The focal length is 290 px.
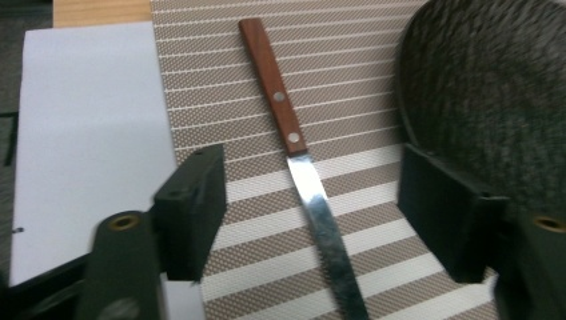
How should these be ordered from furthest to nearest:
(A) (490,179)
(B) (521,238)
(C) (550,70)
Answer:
1. (C) (550,70)
2. (A) (490,179)
3. (B) (521,238)

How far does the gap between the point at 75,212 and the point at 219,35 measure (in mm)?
136

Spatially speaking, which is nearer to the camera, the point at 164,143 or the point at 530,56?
the point at 164,143

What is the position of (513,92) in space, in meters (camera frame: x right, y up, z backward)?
(0.164, 0.048, -0.205)

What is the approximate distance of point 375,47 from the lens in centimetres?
21.1

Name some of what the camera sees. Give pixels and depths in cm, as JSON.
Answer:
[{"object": "blade", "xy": [321, 220], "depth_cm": 16.0}, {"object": "plate", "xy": [487, 86], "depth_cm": 20.3}, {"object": "reddish wooden handle", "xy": [275, 94], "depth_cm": 17.4}]

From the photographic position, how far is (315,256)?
156 mm

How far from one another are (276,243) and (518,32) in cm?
23.6

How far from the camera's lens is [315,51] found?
0.20m

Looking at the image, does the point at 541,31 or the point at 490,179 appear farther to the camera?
the point at 541,31

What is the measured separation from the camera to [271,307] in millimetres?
145

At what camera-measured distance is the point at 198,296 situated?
0.14m

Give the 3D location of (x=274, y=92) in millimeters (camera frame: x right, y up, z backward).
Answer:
(-5, 41, -175)

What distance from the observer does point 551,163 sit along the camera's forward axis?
0.619 ft

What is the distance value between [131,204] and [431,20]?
0.736 ft

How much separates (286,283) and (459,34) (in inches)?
8.16

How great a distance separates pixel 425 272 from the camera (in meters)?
0.16

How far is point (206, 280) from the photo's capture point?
0.14 metres
